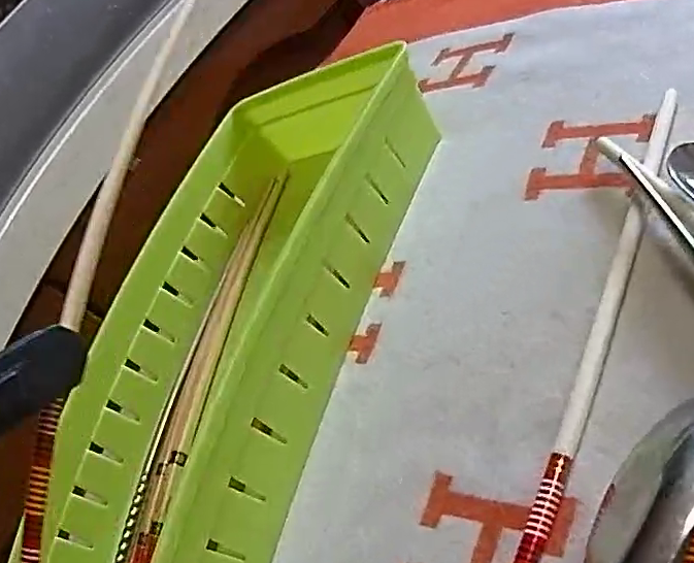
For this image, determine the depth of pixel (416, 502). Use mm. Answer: approximately 175 millimeters
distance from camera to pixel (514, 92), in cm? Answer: approximately 27.1 centimeters
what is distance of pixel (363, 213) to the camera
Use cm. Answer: approximately 24.0 centimeters
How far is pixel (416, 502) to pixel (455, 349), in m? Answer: approximately 0.052 meters
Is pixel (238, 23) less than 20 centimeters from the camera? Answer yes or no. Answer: no
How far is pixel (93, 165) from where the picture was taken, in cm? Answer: approximately 37.1 centimeters
